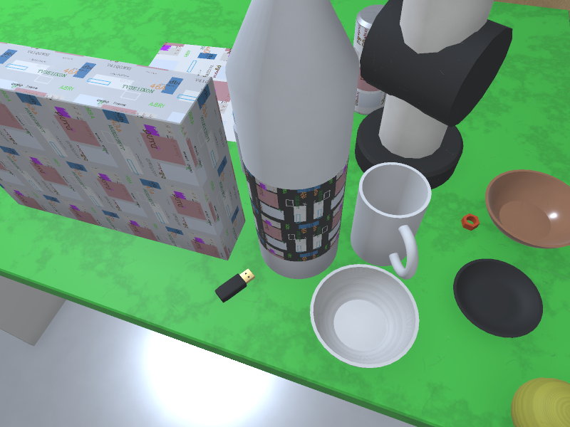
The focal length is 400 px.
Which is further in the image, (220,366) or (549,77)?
(220,366)

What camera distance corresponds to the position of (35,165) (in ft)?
1.316

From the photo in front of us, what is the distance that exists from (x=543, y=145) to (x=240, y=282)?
0.428 m

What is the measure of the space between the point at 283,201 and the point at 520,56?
1.774 ft

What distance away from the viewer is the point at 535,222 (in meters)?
0.450

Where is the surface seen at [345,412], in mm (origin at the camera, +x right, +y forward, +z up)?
(168, 1100, -549)

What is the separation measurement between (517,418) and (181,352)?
3.482 feet

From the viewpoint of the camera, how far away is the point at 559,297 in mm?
403

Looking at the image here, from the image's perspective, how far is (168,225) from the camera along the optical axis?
1.374 feet

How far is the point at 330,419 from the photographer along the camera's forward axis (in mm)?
1092

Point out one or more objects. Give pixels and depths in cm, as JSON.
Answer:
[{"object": "box", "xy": [118, 147], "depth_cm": 32.7}, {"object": "nut", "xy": [471, 218], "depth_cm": 45.6}, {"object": "bowl", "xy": [364, 316], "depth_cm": 39.7}]

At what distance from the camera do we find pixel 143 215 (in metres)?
0.418

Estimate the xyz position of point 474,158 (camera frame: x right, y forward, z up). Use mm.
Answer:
(243, 513, 71)

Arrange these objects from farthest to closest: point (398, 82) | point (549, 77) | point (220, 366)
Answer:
point (220, 366), point (549, 77), point (398, 82)

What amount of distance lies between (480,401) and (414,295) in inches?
4.25

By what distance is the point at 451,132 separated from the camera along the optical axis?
493mm

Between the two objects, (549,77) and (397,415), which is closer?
(397,415)

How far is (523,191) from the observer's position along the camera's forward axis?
46.6 centimetres
